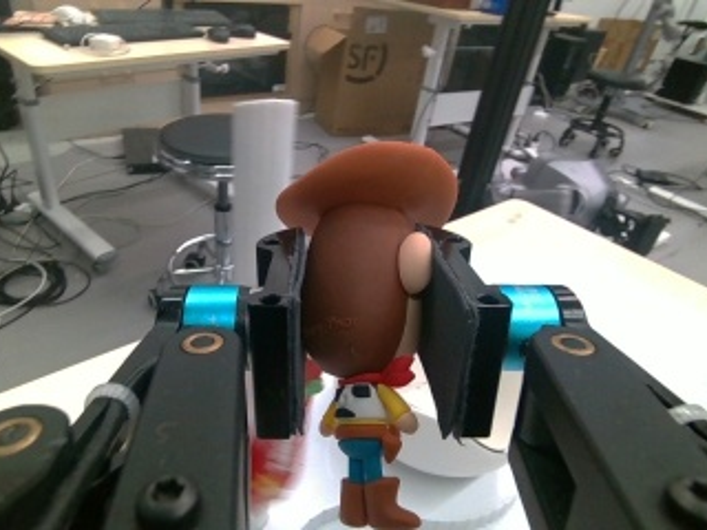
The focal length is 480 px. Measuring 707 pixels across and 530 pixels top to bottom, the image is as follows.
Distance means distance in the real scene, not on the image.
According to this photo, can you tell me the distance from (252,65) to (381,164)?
285.2cm

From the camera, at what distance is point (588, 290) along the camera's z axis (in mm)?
577

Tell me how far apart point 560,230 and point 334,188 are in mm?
689

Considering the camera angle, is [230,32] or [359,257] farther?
[230,32]

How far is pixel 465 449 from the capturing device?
0.915 feet

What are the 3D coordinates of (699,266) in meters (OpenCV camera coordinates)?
(1.477, 0.004, 2.164)

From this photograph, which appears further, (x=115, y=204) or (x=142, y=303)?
(x=115, y=204)

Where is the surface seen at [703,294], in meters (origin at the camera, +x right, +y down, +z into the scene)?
(0.438, 0.037, 0.634)

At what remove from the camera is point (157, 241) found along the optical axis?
5.220 ft

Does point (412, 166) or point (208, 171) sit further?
point (208, 171)

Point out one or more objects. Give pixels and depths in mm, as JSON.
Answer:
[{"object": "post", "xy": [264, 166], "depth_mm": 157}]

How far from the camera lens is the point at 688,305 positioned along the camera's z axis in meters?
0.588

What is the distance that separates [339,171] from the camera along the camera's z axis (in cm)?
10.5

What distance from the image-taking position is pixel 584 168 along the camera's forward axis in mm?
2026

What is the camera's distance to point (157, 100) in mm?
1697

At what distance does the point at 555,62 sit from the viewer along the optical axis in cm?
370.5

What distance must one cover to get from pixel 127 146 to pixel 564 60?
3.174 metres

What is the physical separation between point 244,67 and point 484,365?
2.870 m
